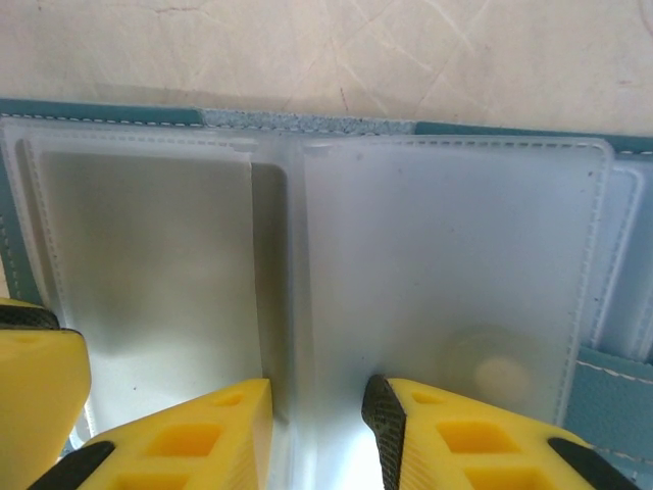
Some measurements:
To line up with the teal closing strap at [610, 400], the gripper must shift right.
